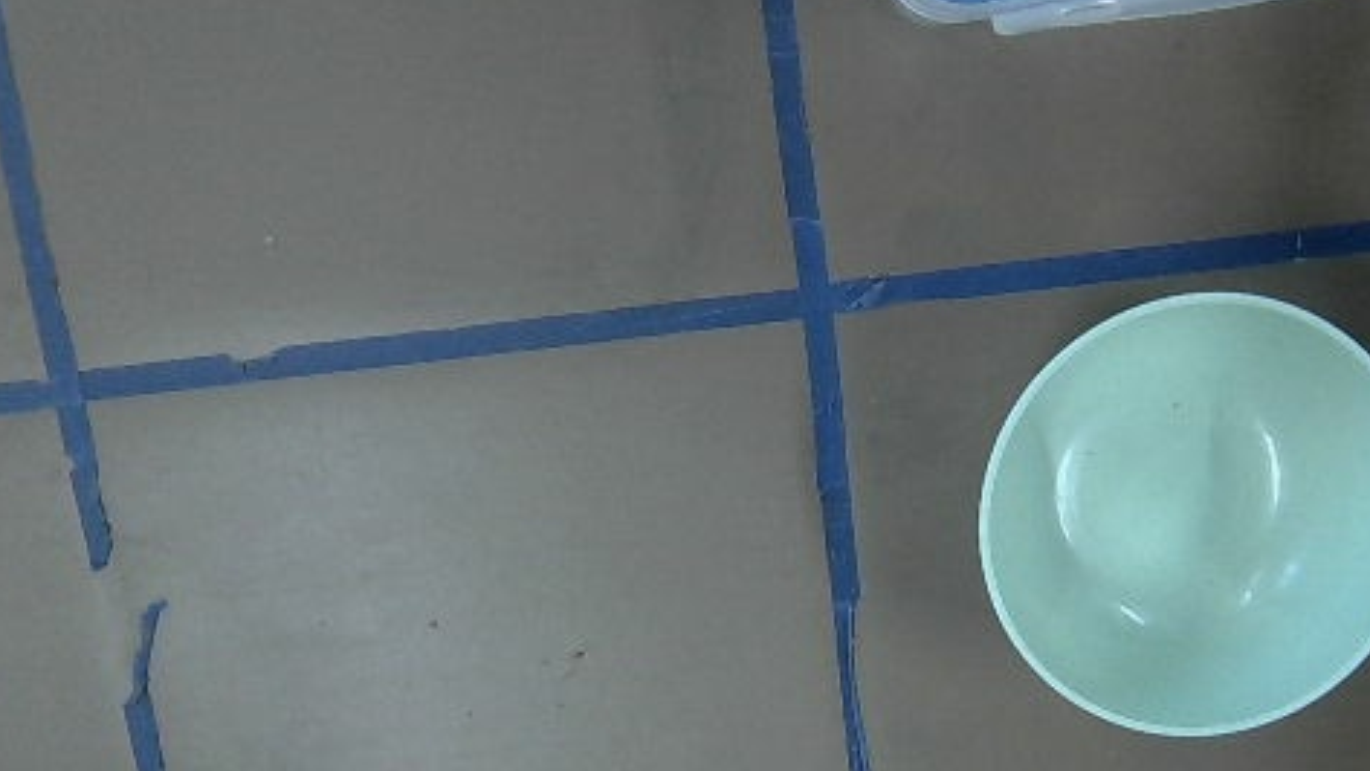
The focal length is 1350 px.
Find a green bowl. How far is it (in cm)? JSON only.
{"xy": [1206, 502], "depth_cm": 45.3}
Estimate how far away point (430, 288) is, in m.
0.435
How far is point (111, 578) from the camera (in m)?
0.451
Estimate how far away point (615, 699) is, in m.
0.465
